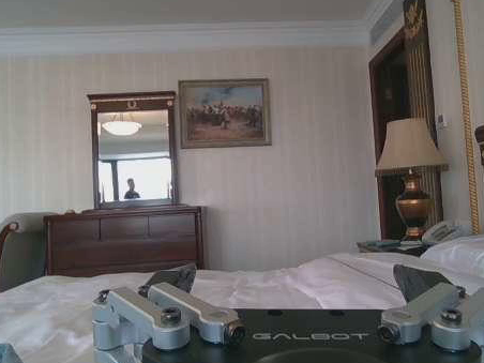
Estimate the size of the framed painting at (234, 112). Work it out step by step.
Real size ≈ 79.3 cm
Edge pixels: (180, 114), (269, 111)
Size in the image = √((269 - 180)² + (114 - 111)²) = 89 px
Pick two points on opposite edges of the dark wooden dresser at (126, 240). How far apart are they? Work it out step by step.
Real size ≈ 114.0 cm
Edge pixels: (48, 245), (202, 236)
Size in the image = √((202 - 48)² + (245 - 236)²) = 154 px
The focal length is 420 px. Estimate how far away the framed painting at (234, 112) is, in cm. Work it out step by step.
Depth = focal length × real size / size in the image = 420 × 79.3 / 89 = 374.2 cm
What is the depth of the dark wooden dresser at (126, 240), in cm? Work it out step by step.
Depth = focal length × real size / size in the image = 420 × 114.0 / 154 = 310.9 cm
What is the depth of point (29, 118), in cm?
361.0
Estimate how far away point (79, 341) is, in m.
0.866
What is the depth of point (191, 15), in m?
3.572
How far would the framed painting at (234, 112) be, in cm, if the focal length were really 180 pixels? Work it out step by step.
Depth = focal length × real size / size in the image = 180 × 79.3 / 89 = 160.4 cm
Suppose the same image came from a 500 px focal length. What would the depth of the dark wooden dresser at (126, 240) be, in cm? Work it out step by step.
Depth = focal length × real size / size in the image = 500 × 114.0 / 154 = 370.1 cm
